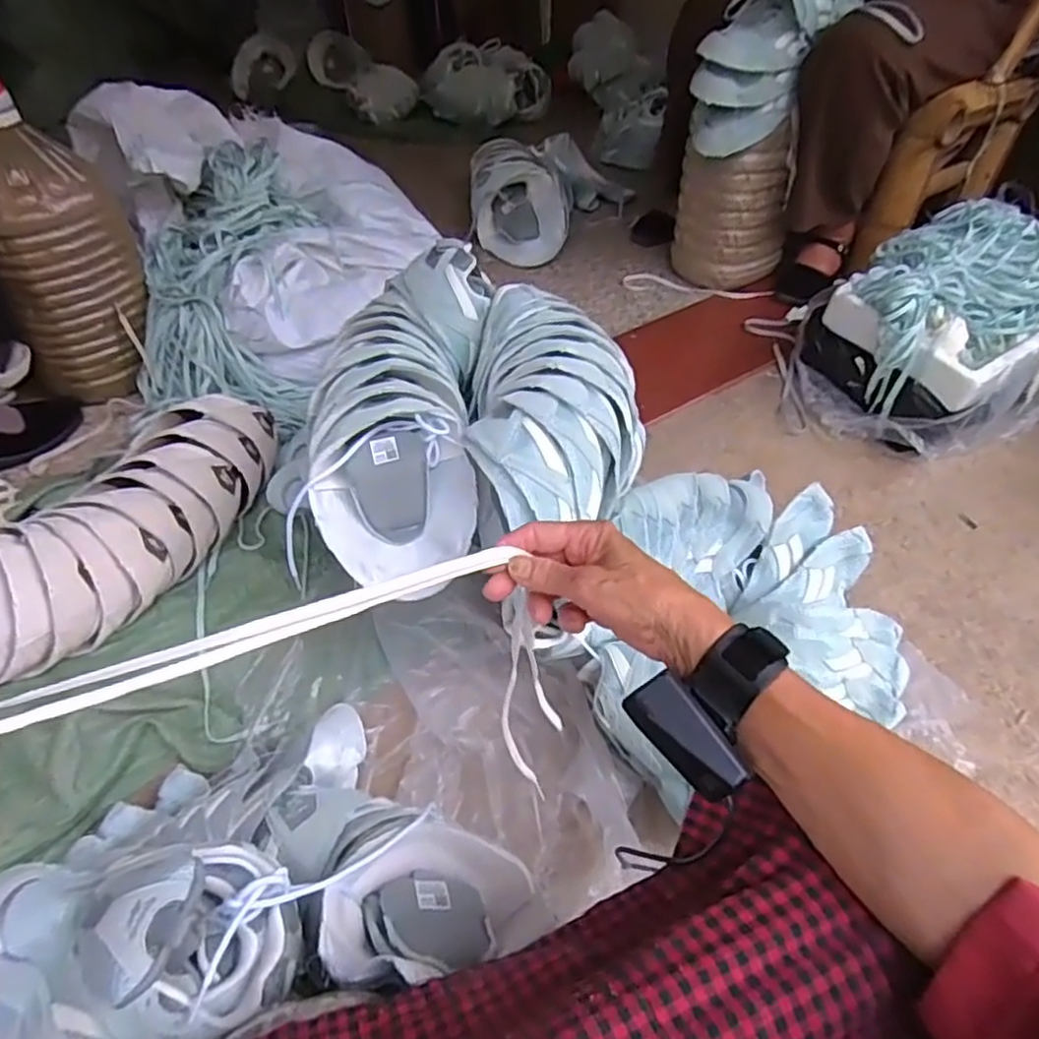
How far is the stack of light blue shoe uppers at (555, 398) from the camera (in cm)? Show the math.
Endpoints: (514, 284), (514, 530)
Physical size ≈ 26.1 cm
Size in the image = 530 − 284 = 246 px
Focal length ≈ 680 px
Depth = focal length × physical size / size in the image = 680 × 26.1 / 246 = 72.1 cm
